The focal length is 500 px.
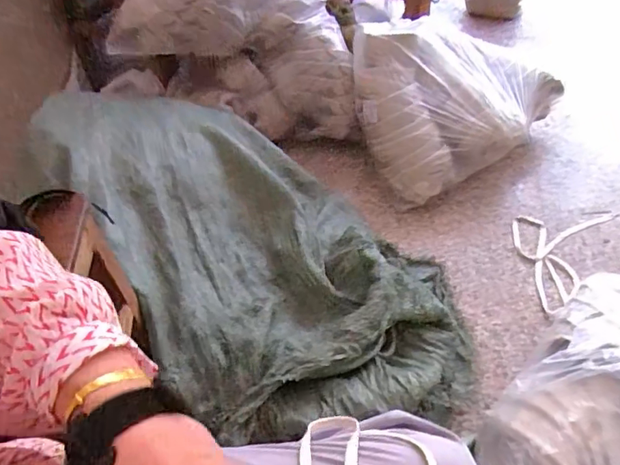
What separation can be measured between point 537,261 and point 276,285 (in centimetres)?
52.0

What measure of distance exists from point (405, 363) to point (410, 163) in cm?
42.4

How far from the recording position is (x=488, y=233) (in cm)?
104.4

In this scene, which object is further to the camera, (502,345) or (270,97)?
(270,97)

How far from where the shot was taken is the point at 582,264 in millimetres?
970

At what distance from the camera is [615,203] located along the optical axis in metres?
1.060

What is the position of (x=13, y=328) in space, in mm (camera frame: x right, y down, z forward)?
(-163, 52, 283)

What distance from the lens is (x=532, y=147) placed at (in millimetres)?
1209

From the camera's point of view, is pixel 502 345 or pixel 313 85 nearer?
pixel 502 345

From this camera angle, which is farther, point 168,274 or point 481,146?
point 481,146

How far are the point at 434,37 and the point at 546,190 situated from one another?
45.6 centimetres

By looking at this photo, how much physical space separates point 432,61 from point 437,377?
0.678m

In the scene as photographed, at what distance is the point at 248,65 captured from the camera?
43.54 inches

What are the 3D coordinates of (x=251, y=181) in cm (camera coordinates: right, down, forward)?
(-11.2, -9.9, 95.7)

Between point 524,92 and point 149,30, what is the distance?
828 millimetres

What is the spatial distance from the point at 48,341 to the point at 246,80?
93.9 centimetres

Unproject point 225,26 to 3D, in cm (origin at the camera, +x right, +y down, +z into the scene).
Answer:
(-17.7, -43.3, 102.8)

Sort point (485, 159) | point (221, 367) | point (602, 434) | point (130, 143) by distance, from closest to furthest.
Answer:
1. point (602, 434)
2. point (221, 367)
3. point (130, 143)
4. point (485, 159)

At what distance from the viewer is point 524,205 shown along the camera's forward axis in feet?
3.546

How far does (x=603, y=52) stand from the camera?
1.511 meters

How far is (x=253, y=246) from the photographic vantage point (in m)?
0.927

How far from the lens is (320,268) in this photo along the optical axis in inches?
35.28

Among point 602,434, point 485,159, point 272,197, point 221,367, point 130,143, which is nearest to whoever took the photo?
point 602,434
